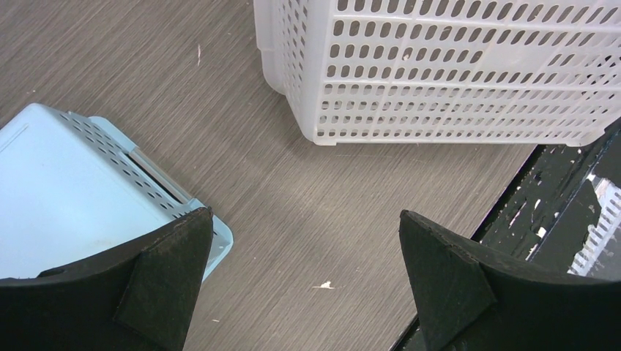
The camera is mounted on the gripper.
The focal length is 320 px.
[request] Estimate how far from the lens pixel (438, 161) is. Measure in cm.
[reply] 36.9 cm
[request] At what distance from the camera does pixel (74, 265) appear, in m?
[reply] 0.078 m
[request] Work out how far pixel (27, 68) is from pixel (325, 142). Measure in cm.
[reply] 33.2 cm
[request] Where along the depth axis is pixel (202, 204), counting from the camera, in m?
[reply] 0.336 m
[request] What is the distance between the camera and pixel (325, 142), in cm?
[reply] 28.7 cm
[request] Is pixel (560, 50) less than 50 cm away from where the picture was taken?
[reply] yes
